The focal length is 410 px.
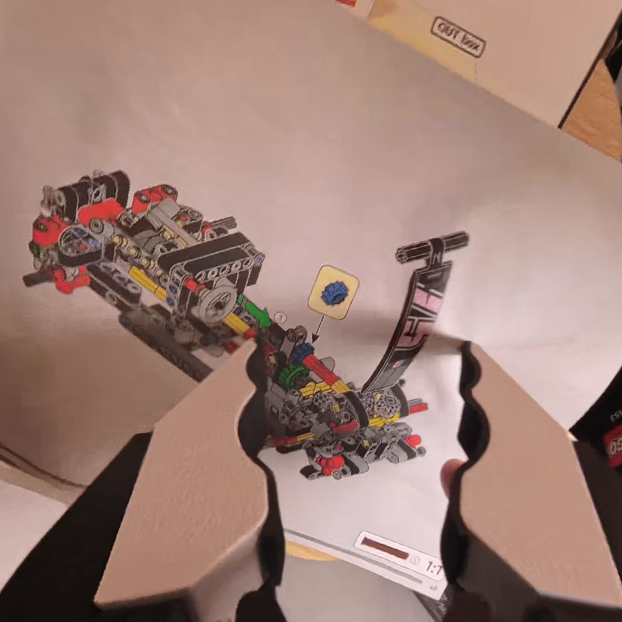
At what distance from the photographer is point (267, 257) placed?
14.2cm

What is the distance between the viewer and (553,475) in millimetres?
71

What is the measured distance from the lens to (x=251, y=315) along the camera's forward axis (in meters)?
0.15

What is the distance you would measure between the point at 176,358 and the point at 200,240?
0.146ft

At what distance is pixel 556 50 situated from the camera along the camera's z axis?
12.1 cm

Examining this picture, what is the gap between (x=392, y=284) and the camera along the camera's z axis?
0.14 meters

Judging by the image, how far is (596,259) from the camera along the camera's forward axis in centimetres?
12.9

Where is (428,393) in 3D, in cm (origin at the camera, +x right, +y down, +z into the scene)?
(4.5, 3.2, 15.0)

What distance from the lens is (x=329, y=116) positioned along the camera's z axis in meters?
0.13

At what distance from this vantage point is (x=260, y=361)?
4.84 inches

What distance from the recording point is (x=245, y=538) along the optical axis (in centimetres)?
6.5

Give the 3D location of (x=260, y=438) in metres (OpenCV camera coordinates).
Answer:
(-0.013, 0.033, 0.103)

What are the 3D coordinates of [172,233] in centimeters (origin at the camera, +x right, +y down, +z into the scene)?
(-4.3, -2.3, 14.4)
